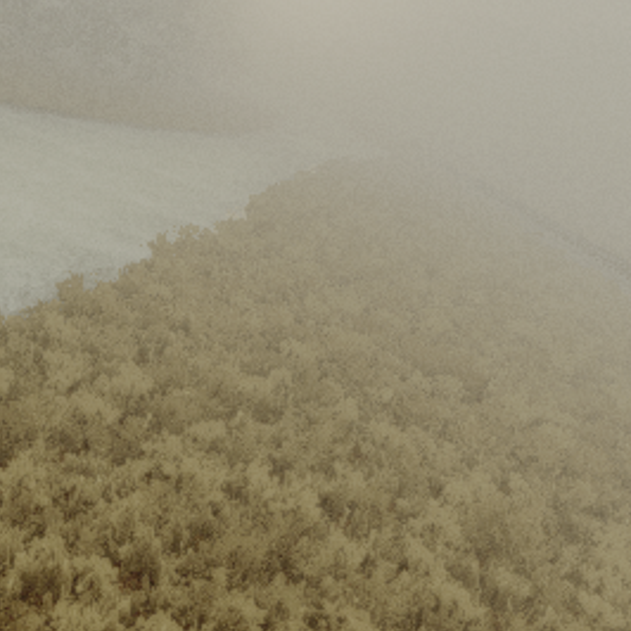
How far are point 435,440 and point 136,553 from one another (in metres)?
5.86

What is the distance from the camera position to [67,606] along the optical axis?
7009mm

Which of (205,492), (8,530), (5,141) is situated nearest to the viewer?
(8,530)

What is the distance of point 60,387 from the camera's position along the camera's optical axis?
31.5 ft

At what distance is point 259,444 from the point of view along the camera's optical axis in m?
9.78

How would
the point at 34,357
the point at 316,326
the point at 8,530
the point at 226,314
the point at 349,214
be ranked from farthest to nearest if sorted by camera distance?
1. the point at 349,214
2. the point at 316,326
3. the point at 226,314
4. the point at 34,357
5. the point at 8,530

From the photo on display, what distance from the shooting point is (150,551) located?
7727 mm

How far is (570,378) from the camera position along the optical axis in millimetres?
17857

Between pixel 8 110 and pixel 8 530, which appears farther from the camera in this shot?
pixel 8 110

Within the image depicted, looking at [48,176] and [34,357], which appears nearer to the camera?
[34,357]

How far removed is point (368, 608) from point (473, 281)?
15593 millimetres

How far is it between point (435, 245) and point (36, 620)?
23.3 metres

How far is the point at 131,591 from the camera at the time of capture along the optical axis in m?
7.29

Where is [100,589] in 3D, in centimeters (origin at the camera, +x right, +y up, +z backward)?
(-185, -224, -697)

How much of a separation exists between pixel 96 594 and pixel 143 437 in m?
2.32

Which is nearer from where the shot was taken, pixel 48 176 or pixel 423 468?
pixel 423 468

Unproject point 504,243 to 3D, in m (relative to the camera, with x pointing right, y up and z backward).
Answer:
(7.89, 3.29, -32.86)

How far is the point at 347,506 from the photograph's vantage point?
989 cm

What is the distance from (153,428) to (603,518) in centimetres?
667

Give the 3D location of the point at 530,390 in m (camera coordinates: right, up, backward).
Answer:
(4.06, -1.25, -15.55)
